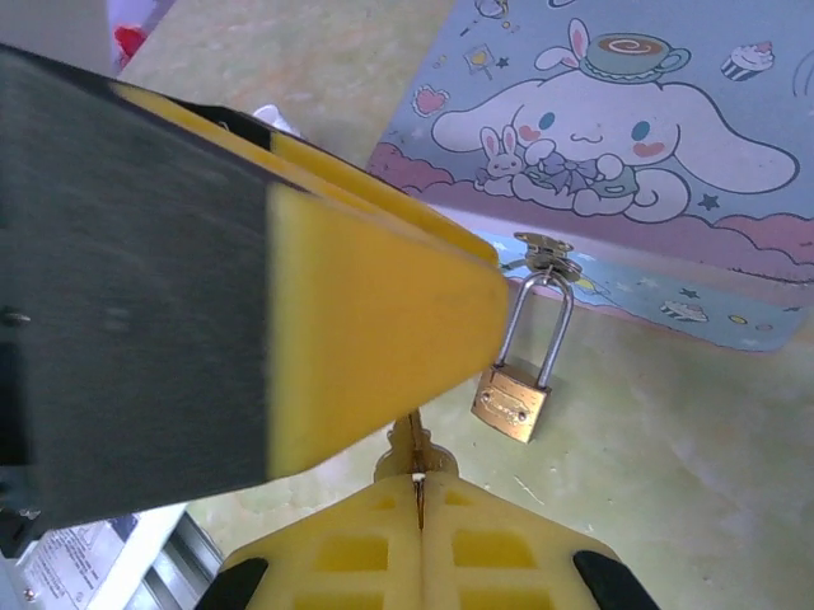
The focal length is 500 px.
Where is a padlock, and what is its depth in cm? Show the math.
Position in the image: (510, 399)
Opposite edges: (497, 428), (562, 276)
Span in pixels = sqrt((562 - 497)^2 + (428 - 276)^2) = 165 px
Actual span: about 7.1 cm
Depth = focal length * actual span / span in pixels = 500 * 7.1 / 165 = 21.5 cm
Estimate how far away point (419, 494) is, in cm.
8.1
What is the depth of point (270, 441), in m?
0.059
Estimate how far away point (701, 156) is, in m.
0.159
